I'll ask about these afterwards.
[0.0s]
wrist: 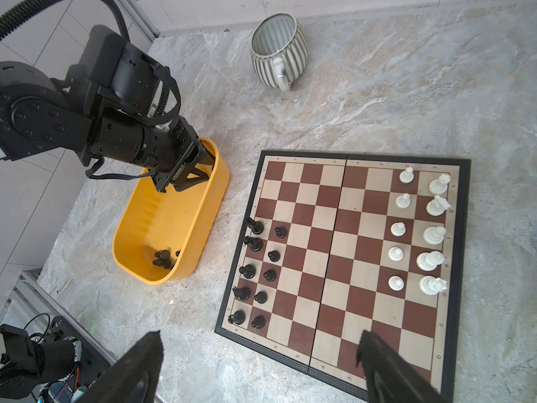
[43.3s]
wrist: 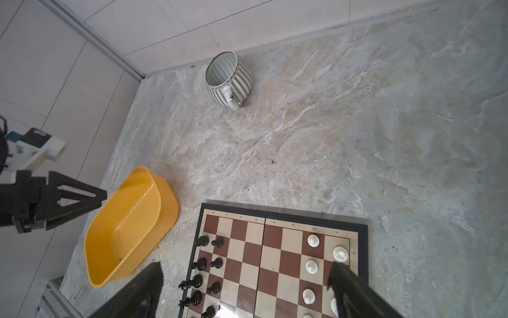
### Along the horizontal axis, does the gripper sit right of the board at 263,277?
no

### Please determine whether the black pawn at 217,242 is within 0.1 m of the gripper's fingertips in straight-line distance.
no

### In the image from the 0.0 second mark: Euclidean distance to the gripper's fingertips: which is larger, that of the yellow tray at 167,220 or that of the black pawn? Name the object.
the yellow tray

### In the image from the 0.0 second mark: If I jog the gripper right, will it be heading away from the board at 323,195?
no

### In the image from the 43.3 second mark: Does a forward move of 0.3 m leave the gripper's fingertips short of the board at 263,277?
no

